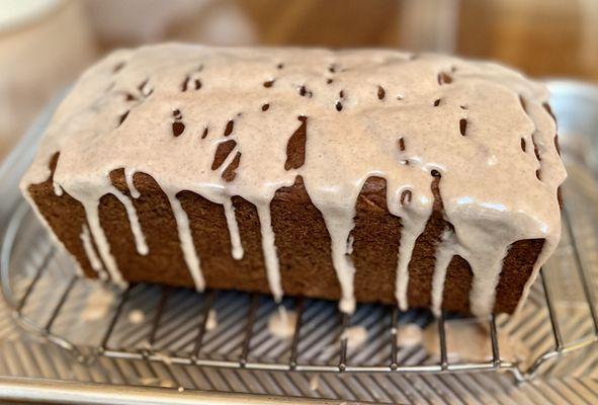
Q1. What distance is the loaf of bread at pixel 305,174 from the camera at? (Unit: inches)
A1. 14.1 inches or so.

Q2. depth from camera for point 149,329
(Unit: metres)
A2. I'd estimate 0.409 metres.

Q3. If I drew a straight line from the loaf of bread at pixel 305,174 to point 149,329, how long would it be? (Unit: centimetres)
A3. 11.2 centimetres or so.

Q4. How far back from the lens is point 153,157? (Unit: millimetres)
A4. Estimated at 367 millimetres.

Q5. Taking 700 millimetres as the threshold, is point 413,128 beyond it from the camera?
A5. No.

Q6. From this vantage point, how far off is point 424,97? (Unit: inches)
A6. It's about 15.0 inches away.

